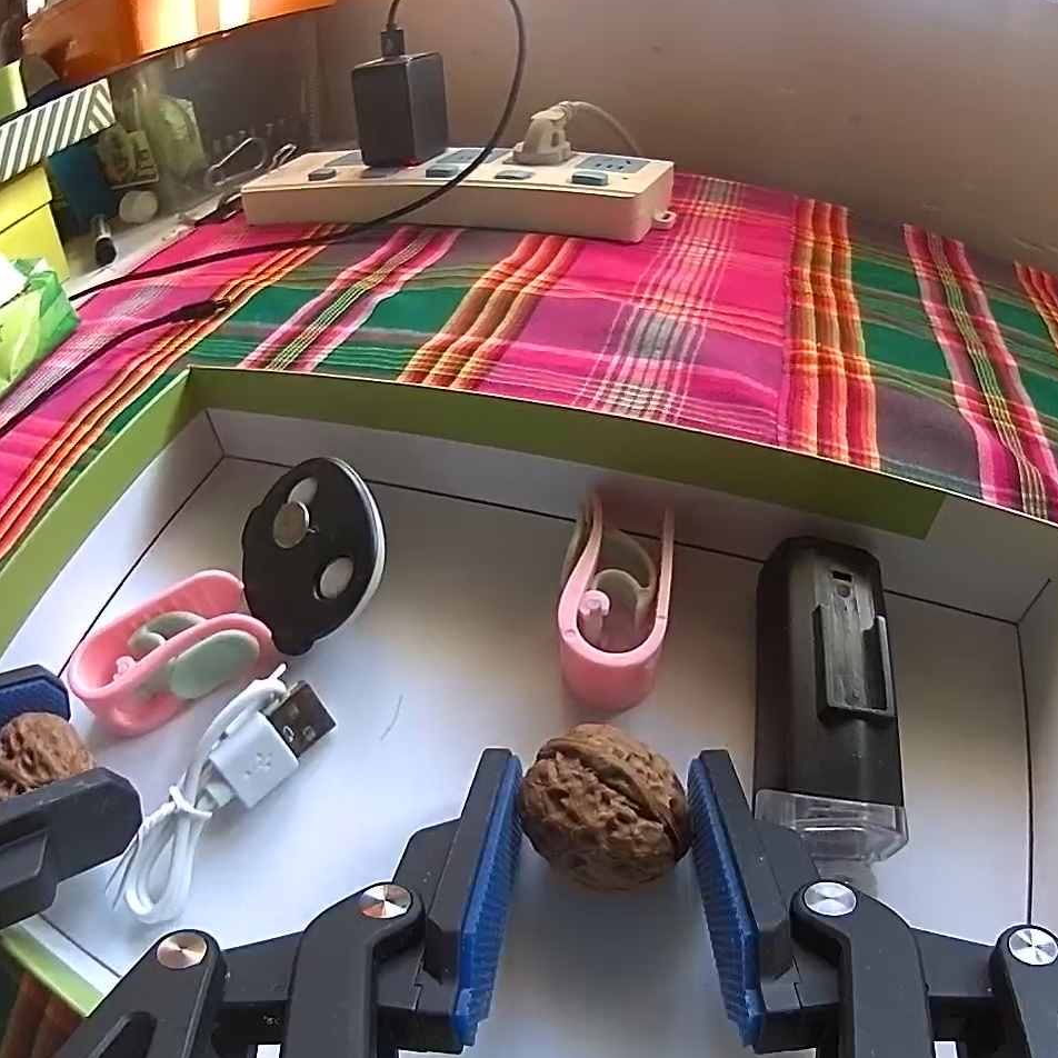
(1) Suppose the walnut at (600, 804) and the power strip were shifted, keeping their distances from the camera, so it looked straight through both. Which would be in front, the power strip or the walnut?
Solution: the walnut
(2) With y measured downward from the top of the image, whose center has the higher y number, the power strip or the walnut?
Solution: the walnut
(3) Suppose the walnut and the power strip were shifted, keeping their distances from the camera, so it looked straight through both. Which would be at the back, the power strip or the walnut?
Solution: the power strip
